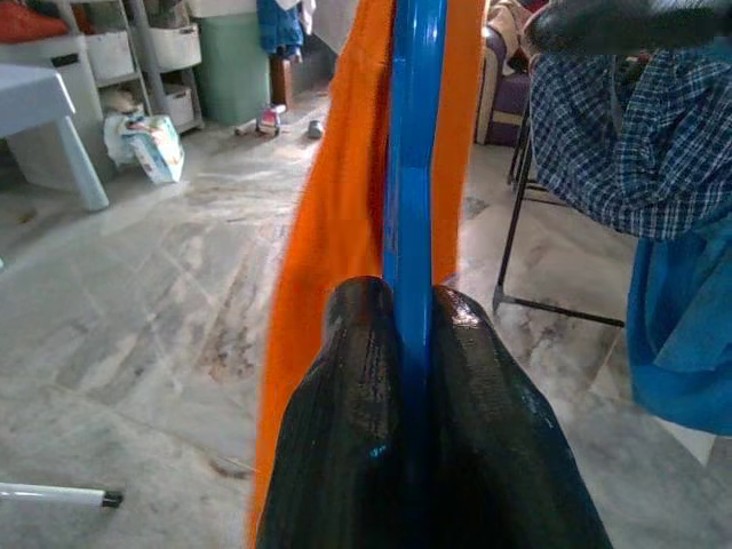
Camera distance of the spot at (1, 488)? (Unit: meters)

Approximately 0.762 m.

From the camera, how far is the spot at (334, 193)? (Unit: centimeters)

The depth is 13.5 cm.

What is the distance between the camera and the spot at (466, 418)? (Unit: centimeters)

6.1 cm or so.

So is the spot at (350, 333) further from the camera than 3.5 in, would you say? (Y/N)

N

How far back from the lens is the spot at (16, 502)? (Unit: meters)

Roughly 0.807 m.

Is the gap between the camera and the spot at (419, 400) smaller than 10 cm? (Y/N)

Y

